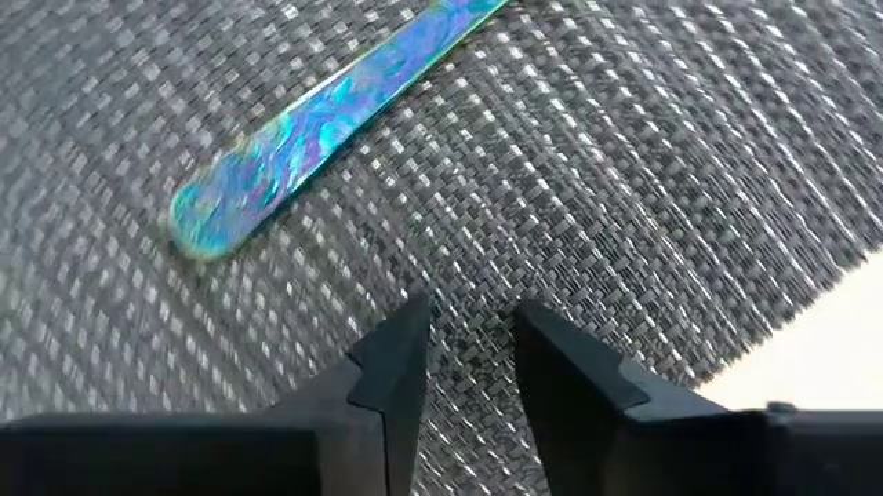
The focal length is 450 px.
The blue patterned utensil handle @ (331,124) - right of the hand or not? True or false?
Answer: False.
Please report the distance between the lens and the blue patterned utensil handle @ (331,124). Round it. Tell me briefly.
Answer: Close to 11 cm.
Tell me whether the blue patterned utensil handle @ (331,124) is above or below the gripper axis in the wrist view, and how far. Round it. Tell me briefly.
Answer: Should be 5 cm up.
